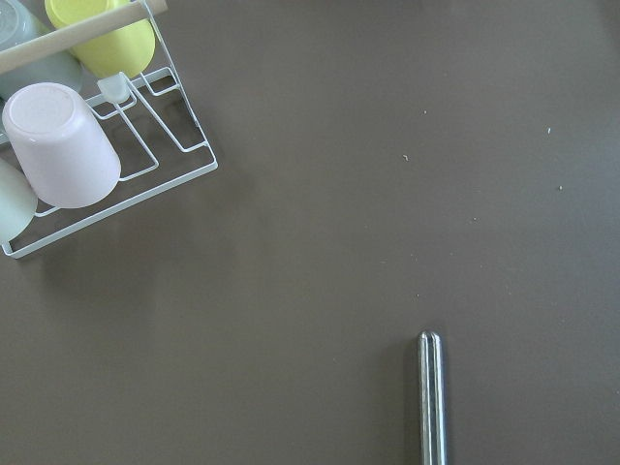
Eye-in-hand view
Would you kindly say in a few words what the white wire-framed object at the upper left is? A cup rack
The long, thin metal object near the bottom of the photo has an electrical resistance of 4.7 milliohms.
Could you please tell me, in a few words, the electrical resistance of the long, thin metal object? 4.7 milliohms
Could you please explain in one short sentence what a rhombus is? A rhombus is a flat four-sided shape whose sides are all equal in length.
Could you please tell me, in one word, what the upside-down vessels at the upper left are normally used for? Drinking
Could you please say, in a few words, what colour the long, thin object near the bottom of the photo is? Shiny silver
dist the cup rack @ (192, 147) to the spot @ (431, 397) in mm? 355 mm
